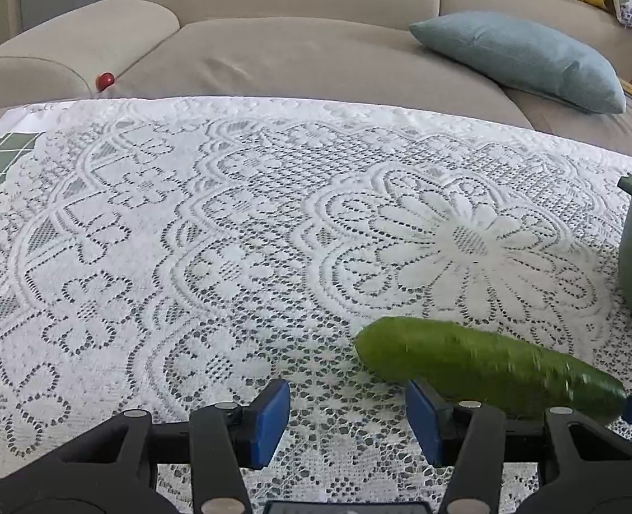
**How much distance separates the camera from point (13, 336), in inches? Round it.**
8 inches

**distance from point (13, 336) to point (524, 393), in inches? Round it.**
12 inches

**Can you tell me whether point (464, 504) or point (382, 228) is closer to the camera?**
point (464, 504)

**Where along the depth axis is point (175, 70), counting from the camera, in inches? Round it.**
24 inches

**What's the depth to point (524, 393), in inches? Round it.**
7 inches

**What distance is point (554, 217) from the camera at, in inches? Round it.**
14 inches

